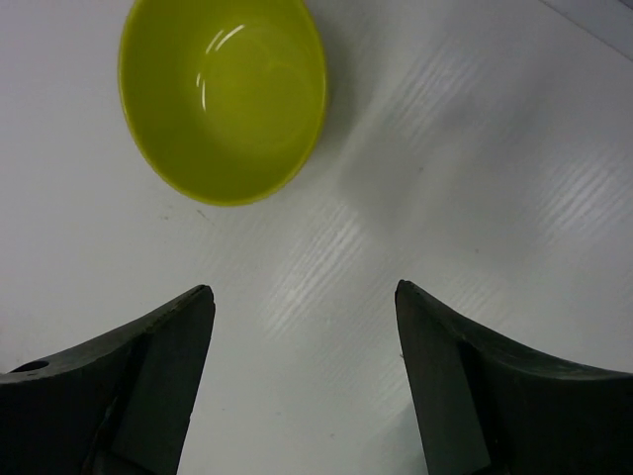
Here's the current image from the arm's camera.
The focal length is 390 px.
> The bright yellow-green bowl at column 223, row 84 — depth?
The bright yellow-green bowl lies at roughly 225 mm from the camera.
> how far sideways is the bright yellow-green bowl from the tool tip
The side-to-side move that centers the gripper on the bright yellow-green bowl is 49 mm left.
